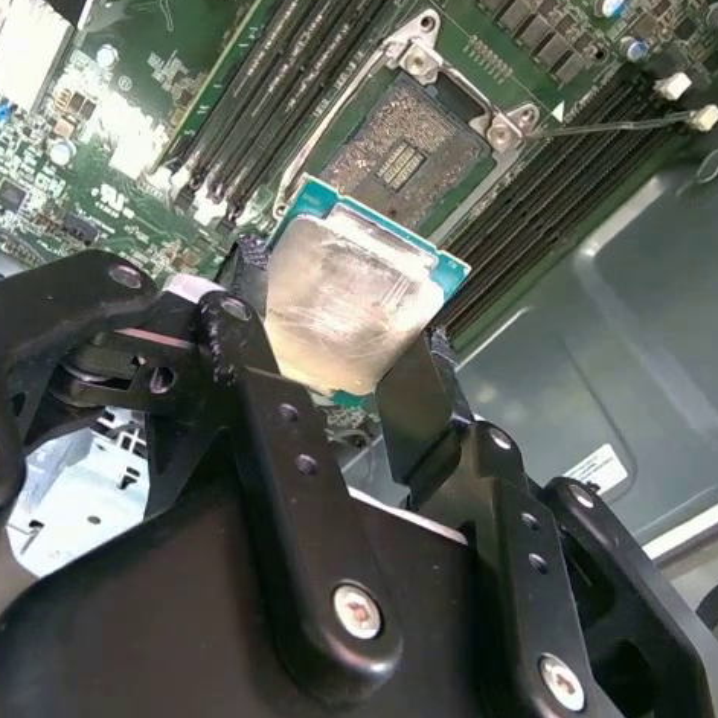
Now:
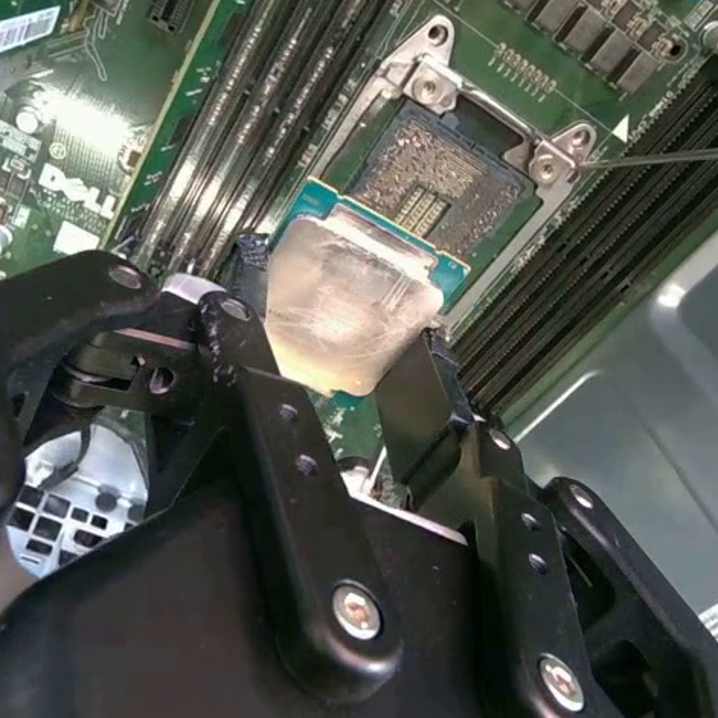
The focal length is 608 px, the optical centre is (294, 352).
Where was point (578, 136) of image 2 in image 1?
[526, 113]
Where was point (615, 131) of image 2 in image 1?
[553, 112]
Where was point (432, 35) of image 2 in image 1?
[423, 24]
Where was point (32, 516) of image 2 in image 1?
hidden
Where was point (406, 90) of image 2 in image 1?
[400, 63]
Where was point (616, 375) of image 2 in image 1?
[544, 308]
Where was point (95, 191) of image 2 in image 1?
[149, 119]
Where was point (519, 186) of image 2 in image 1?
[479, 148]
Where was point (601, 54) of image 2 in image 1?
[545, 51]
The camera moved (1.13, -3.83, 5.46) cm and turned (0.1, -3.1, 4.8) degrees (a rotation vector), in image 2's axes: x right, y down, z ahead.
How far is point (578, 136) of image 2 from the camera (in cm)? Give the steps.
Same point in image 1: (526, 113)
Lens distortion: small
Without the rotation = (526, 113) rotated by (-0.1, 3.1, -4.8) degrees = (543, 89)
Parallax in y = 89 - 136 = -47 px
Pixels from centre = 89 - 352 = -263 px
Depth = (focal length · move down - pixels from centre · move ahead) / parallax = (608 · (-3.83) - (-263) · 5.46) / (-47) = (-2328.64 - (-1435.98)) / (-47) = -892.66 / (-47) = 19.0 cm
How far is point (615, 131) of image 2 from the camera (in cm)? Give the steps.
Same point in image 1: (553, 112)
Lens distortion: small
Without the rotation = (553, 112) rotated by (-0.1, 3.1, -4.8) degrees = (571, 85)
Parallax in y = 85 - 131 = -46 px
Pixels from centre = 85 - 352 = -267 px
Depth = (focal length · move down - pixels from centre · move ahead) / parallax = (608 · (-3.83) - (-267) · 5.46) / (-46) = (-2328.64 - (-1457.82)) / (-46) = -870.82 / (-46) = 18.9 cm
